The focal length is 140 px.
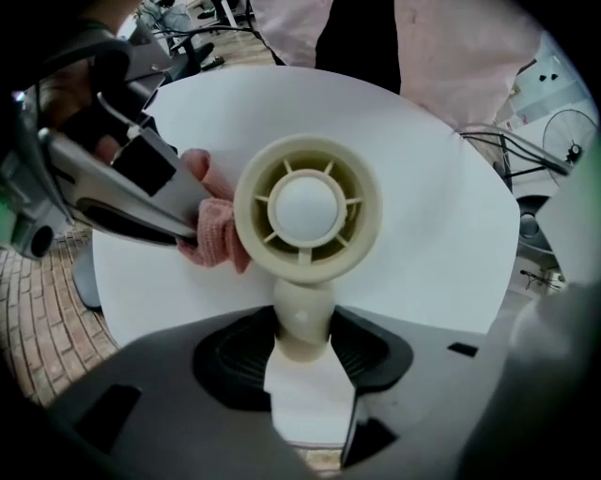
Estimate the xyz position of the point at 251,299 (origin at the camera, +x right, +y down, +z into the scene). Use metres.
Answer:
(-0.042, 0.052, 0.109)

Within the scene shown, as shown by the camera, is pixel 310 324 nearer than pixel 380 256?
Yes

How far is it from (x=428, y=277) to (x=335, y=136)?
0.487ft

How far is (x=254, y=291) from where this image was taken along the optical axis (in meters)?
0.109

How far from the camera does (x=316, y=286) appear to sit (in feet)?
0.266

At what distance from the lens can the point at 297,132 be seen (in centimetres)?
9.9

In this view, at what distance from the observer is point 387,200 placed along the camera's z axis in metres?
0.100

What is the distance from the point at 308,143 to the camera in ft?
0.192

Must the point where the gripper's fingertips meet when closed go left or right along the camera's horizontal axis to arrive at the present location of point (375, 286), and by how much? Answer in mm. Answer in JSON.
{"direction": "right", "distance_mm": 53}

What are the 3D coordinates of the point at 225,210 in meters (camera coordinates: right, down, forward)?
(-0.038, -0.014, 0.066)

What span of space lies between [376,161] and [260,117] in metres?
0.106

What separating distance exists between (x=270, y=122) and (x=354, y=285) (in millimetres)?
154

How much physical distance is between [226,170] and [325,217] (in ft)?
0.319

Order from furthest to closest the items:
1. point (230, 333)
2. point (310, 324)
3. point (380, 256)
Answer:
point (380, 256) > point (310, 324) > point (230, 333)

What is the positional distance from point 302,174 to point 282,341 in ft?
0.348

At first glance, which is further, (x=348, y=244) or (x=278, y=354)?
(x=278, y=354)

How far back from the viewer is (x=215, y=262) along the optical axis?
2.89 inches

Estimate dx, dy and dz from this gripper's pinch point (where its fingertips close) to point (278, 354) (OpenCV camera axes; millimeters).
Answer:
(-30, 60, 2)

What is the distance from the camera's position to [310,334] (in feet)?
0.262

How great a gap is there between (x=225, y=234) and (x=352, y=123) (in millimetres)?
131

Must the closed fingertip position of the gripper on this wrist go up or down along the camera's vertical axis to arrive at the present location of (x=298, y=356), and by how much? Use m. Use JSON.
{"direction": "down", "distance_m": 0.032}

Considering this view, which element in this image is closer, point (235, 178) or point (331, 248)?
point (331, 248)

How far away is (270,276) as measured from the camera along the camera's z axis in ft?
0.350

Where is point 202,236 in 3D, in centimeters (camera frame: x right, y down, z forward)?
(-5.0, -0.1, 6.3)

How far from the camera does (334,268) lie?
0.063m

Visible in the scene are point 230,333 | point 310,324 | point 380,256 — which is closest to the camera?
point 230,333

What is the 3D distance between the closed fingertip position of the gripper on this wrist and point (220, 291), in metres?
0.080
